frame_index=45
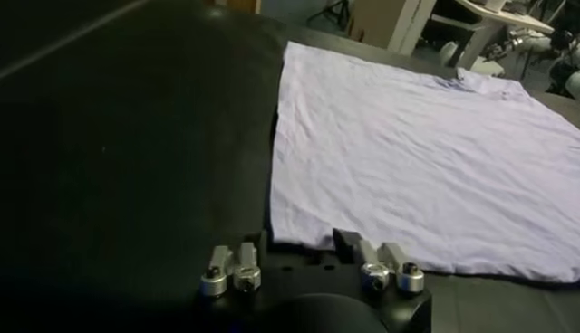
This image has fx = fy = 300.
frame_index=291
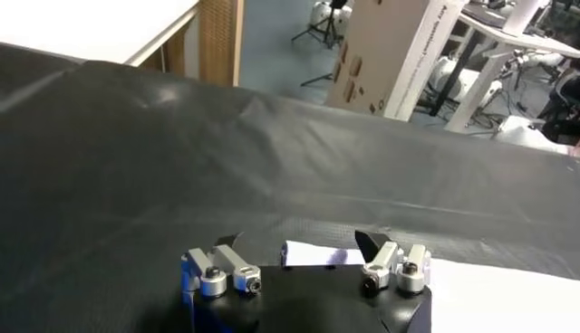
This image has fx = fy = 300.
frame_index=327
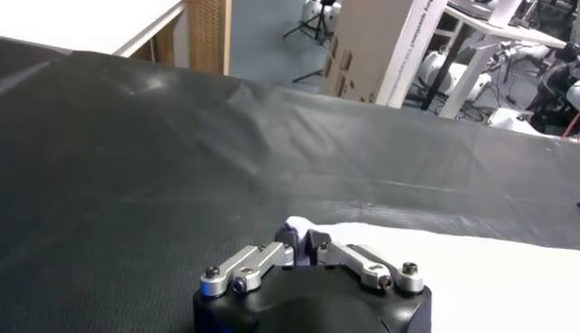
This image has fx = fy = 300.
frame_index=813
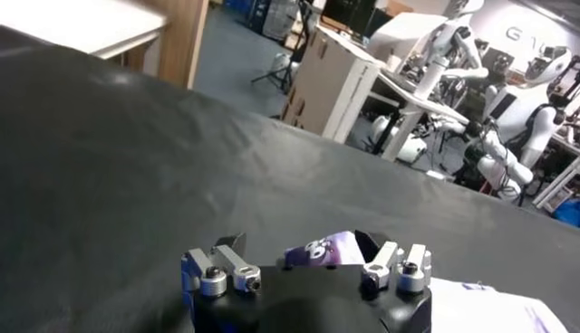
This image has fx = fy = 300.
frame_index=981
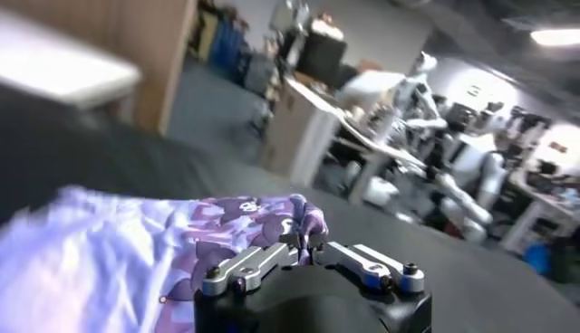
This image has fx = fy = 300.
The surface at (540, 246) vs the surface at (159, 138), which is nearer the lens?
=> The surface at (159, 138)
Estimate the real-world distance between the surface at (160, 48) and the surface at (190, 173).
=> 71.8 centimetres
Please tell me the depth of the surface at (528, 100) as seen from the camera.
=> 588.0 centimetres
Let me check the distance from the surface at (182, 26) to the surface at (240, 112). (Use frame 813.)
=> 59.9 centimetres
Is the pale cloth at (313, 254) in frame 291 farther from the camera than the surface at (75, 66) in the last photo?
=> No
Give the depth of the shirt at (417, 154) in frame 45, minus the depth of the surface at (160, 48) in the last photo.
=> -64.7 centimetres
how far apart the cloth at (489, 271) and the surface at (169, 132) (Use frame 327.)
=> 30.9 centimetres
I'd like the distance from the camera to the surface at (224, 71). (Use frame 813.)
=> 322.3 centimetres
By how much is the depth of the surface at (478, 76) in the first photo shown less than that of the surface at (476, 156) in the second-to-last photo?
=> 135.4 centimetres
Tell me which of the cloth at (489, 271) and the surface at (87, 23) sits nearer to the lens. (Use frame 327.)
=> The cloth at (489, 271)
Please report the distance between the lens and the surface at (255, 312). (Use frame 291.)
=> 13.6 centimetres
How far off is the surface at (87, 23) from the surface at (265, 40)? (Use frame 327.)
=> 257.0 centimetres
